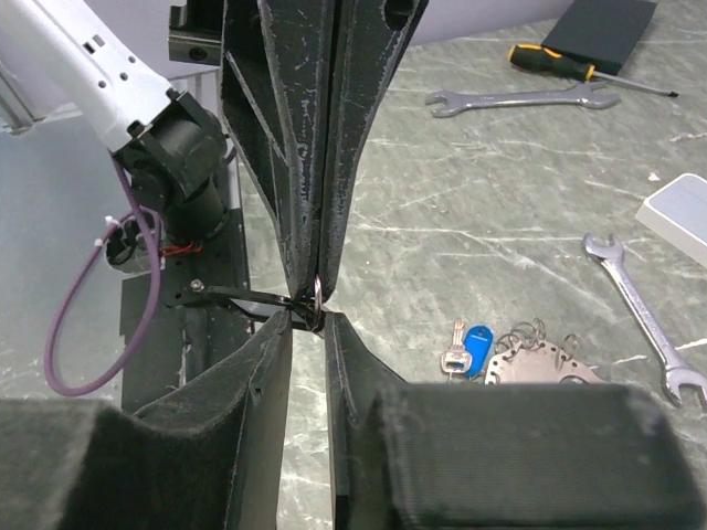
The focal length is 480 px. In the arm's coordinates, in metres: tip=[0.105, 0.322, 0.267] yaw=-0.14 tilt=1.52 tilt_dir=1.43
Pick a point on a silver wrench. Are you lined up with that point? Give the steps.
Silver wrench: at (682, 375)
Going straight down, the gripper lands at: (309, 323)
Error right in the picture ≈ 0.258 m
Error up in the picture ≈ 0.080 m (as if seen from straight overhead; perspective puts the point's pixel below the landing spot)
Picture right, in the arm's axes = (cos(yaw), sin(yaw)) = (cos(-0.14), sin(-0.14)) = (0.990, -0.140)
Picture up, in the arm's axes = (-sin(yaw), cos(yaw)) = (0.140, 0.990)
Move = error right × picture right + error up × picture up = 0.258 × (0.990, -0.140) + 0.080 × (0.140, 0.990) = (0.267, 0.043) m
Goal = tip + move = (0.105, 0.322) + (0.267, 0.043) = (0.372, 0.365) m
Length of the move = √(0.267² + 0.043²) = 0.270 m
Lined up (within 0.02 m)? 0.270 ≥ 0.02, so no
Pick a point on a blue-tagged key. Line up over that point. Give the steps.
Blue-tagged key: at (479, 336)
Going straight down, the gripper lands at: (309, 323)
Error right in the picture ≈ 0.110 m
Error up in the picture ≈ 0.126 m (as if seen from straight overhead; perspective puts the point's pixel below the landing spot)
Picture right, in the arm's axes = (cos(yaw), sin(yaw)) = (cos(-0.14), sin(-0.14)) = (0.990, -0.140)
Picture up, in the arm's axes = (-sin(yaw), cos(yaw)) = (0.140, 0.990)
Move = error right × picture right + error up × picture up = 0.110 × (0.990, -0.140) + 0.126 × (0.140, 0.990) = (0.127, 0.109) m
Goal = tip + move = (0.105, 0.322) + (0.127, 0.109) = (0.232, 0.431) m
Length of the move = √(0.127² + 0.109²) = 0.167 m
Lined up already (within 0.02 m)? 0.167 ≥ 0.02, so no
